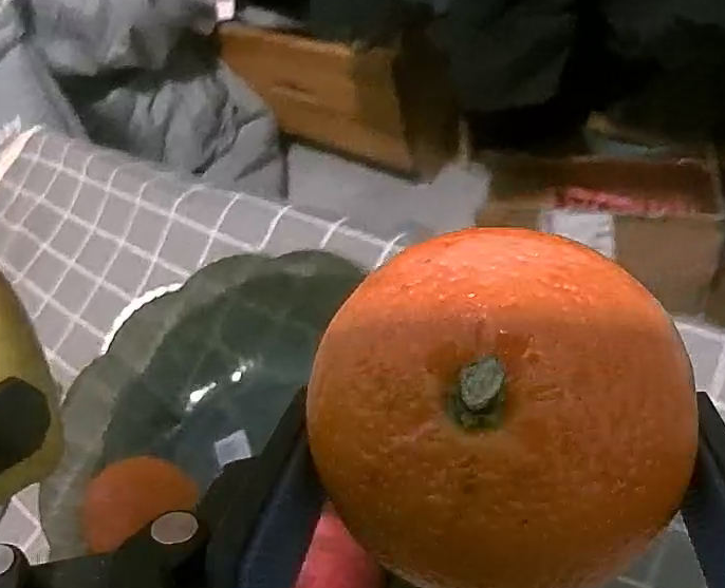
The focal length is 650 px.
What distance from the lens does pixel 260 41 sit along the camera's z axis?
0.892 metres

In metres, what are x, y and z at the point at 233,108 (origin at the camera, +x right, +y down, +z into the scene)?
(-0.203, -0.274, 0.949)

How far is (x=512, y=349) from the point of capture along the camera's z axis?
82 millimetres

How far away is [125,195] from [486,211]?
0.387 metres

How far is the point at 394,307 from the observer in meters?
0.093

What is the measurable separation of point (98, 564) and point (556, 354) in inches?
2.74

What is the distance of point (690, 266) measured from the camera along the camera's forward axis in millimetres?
640

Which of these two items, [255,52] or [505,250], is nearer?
[505,250]

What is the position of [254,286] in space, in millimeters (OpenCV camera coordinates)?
(-67, -4, 398)

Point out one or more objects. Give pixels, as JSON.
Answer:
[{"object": "dark glass plate", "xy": [190, 358]}]

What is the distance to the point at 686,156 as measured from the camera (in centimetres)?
69.5

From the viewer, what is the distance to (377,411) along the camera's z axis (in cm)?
8.7

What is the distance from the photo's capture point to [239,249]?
0.422 meters

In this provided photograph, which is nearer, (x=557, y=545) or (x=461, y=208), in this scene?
(x=557, y=545)

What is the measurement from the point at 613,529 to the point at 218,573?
0.051 m

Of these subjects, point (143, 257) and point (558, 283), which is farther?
point (143, 257)

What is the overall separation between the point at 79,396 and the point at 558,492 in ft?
1.111

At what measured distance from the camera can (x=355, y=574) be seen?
25.6 centimetres
